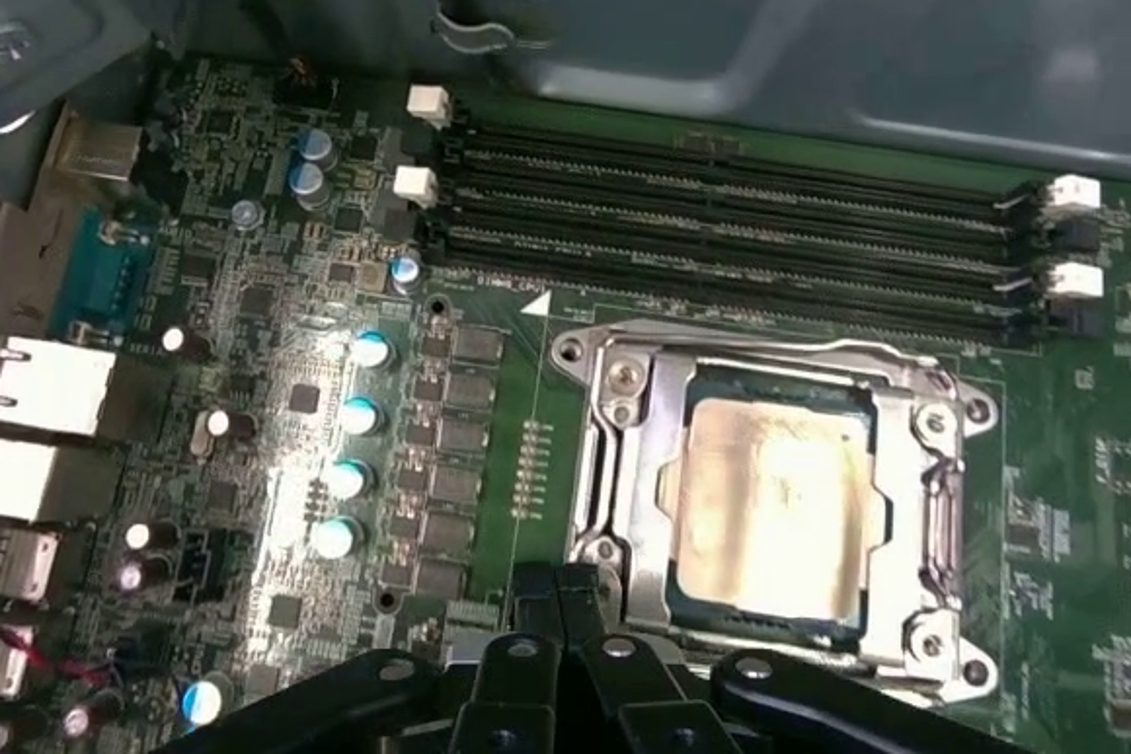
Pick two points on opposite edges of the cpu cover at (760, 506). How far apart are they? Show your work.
Actual size ~ 8.2 cm
Edge pixels: (577, 486), (959, 529)
Size in pixels = sqrt((959 - 577)**2 + (529 - 486)**2) = 384 px
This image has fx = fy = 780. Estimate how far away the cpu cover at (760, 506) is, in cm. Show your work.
Distance from the camera = focal length * actual size / size in pixels = 780 * 8.2 / 384 = 16.7 cm
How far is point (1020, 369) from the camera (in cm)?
17.8
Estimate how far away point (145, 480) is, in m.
0.17
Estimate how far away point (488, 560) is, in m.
0.17
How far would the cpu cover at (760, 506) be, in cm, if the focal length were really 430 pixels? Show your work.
Distance from the camera = focal length * actual size / size in pixels = 430 * 8.2 / 384 = 9.2 cm
